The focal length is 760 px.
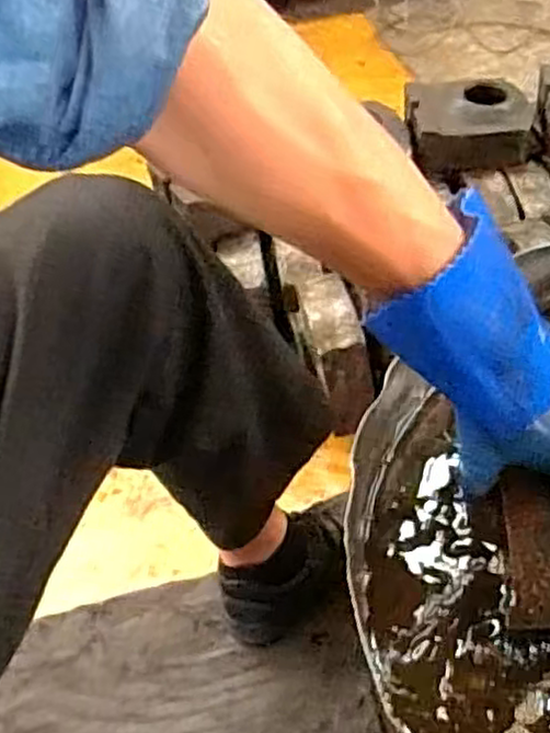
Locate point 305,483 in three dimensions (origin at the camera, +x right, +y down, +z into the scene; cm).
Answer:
(4.6, 16.8, 106.0)

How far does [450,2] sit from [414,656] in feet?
6.906

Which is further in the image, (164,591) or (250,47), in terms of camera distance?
(164,591)

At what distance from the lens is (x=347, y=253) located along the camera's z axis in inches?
15.41

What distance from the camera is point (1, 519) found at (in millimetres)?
527

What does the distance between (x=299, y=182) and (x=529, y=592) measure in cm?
28.2

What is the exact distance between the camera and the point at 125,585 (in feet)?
3.250

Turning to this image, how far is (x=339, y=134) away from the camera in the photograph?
1.205 feet

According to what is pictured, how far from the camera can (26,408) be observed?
535 mm

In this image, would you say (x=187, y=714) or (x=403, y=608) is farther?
(x=187, y=714)

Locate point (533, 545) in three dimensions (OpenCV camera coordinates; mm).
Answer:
(168, 117, 463)

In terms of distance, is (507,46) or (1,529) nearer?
(1,529)

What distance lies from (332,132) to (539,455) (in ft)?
0.755

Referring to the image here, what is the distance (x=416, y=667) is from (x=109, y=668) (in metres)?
0.538

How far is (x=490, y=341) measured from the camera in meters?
0.413

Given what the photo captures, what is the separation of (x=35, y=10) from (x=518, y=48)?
194.5 cm

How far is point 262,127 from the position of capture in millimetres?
351

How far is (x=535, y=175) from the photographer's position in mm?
1149

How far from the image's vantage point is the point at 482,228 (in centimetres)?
40.3

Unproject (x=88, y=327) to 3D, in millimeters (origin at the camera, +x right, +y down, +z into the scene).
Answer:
(-120, -23, 537)

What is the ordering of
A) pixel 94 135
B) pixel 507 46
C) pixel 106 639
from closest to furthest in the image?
pixel 94 135 → pixel 106 639 → pixel 507 46

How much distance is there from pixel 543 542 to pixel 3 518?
356 mm

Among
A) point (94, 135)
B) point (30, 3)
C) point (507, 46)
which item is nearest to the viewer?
point (30, 3)
